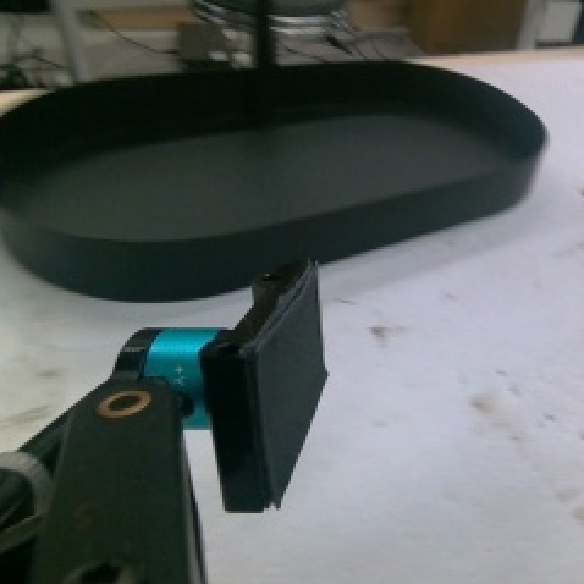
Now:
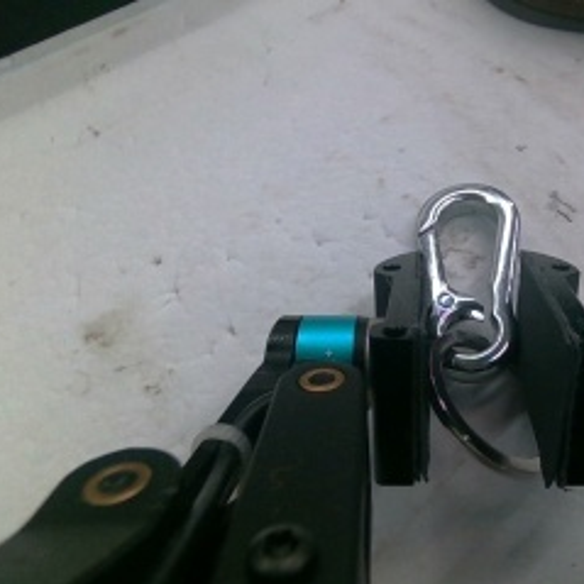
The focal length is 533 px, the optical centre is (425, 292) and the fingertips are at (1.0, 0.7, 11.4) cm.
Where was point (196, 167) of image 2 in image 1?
[511, 326]
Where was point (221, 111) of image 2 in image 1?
[517, 298]
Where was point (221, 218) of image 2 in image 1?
[531, 357]
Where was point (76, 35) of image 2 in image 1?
[427, 241]
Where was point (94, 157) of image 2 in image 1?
[454, 310]
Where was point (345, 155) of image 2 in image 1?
out of view
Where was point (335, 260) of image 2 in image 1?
out of view
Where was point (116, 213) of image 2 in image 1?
[473, 342]
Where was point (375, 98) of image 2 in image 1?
out of view
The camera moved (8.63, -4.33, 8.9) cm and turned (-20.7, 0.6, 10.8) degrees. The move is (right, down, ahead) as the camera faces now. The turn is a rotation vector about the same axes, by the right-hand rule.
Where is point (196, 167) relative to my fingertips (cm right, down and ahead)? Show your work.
Match in image 1: (511, 326)
Lens distortion: small
Without the rotation = (511, 326) rotated by (20.7, -0.6, -10.8) degrees = (496, 112)
Shift in x = 496 - 196 = 300 px
Pixels from centre = 496 - 425 = 71 px
Depth = (focal length × move right - pixels from centre × move ahead) / shift = (533 × 8.63 - 71 × 8.9) / 300 = (4599.79 - 631.9) / 300 = 3967.89 / 300 = 13.2 cm
Right of the camera = (x - centre x) × depth / focal length = (196 - 425) × 13.2 / 533 = -5.7 cm
Down from the camera = (y - centre y) × depth / focal length = (167 - 292) × 13.2 / 533 = -3.1 cm
From the fingertips = (right, down, depth) - fingertips = (-5.7, -3.1, 13.2) - (1.0, 0.7, 11.4) = (-6.7, -3.8, 1.8) cm
Between the fingers? no
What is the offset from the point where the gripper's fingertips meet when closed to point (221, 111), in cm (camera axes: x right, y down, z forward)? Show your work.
Match in image 1: (517, 298)
Lens distortion: small
Without the rotation = (517, 298) rotated by (20.7, -0.6, -10.8) degrees = (498, 80)
Shift in x = 498 - 221 = 277 px
Pixels from centre = 498 - 425 = 73 px
Depth = (focal length × move right - pixels from centre × move ahead) / shift = (533 × 8.63 - 73 × 8.9) / 277 = (4599.79 - 649.7) / 277 = 3950.09 / 277 = 14.3 cm
Right of the camera = (x - centre x) × depth / focal length = (221 - 425) × 14.3 / 533 = -5.5 cm
Down from the camera = (y - centre y) × depth / focal length = (111 - 292) × 14.3 / 533 = -4.9 cm
From the fingertips = (right, down, depth) - fingertips = (-5.5, -4.9, 14.3) - (1.0, 0.7, 11.4) = (-6.5, -5.6, 2.9) cm
Between the fingers? no
